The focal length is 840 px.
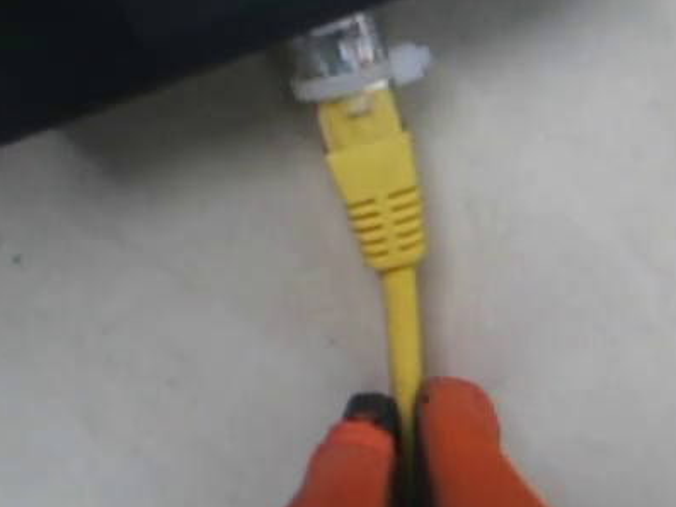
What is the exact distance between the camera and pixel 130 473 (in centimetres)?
13.5

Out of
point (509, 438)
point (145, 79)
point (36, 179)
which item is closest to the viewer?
point (145, 79)

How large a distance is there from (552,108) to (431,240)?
28 millimetres

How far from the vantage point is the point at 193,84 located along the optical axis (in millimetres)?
120

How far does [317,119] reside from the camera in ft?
0.404

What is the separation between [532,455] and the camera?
0.143 meters

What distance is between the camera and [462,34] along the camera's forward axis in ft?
0.400

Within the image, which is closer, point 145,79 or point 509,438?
point 145,79

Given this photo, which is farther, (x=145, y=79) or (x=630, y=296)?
(x=630, y=296)

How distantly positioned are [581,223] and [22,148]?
84 millimetres

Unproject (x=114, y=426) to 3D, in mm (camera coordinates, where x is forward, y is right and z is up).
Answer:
(133, -34, -26)

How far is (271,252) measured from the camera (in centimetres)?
12.8

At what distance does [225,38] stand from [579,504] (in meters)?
0.102

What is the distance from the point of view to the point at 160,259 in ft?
0.414

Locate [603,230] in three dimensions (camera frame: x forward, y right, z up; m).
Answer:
(0.133, 0.043, 0.004)

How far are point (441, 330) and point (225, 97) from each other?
0.050m

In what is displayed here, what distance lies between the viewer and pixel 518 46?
0.123 m

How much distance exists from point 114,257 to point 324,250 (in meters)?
0.030

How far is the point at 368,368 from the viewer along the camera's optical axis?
5.31 inches

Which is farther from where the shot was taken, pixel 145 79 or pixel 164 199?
pixel 164 199

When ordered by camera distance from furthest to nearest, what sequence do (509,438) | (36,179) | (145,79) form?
(509,438), (36,179), (145,79)

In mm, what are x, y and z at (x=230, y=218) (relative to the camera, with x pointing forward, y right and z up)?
(126, -16, 5)
